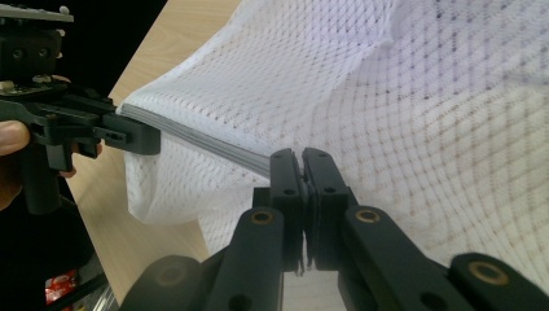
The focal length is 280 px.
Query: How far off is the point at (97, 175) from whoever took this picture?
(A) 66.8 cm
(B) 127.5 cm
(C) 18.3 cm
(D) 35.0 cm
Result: (D) 35.0 cm
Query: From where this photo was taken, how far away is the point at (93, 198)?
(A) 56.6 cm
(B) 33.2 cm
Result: (B) 33.2 cm
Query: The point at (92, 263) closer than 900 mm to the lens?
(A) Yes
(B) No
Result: (B) No
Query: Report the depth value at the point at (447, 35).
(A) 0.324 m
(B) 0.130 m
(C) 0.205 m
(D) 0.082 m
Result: (B) 0.130 m
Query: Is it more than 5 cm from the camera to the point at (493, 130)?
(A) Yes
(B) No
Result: (A) Yes
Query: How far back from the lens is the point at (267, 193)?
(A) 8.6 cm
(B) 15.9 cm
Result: (A) 8.6 cm
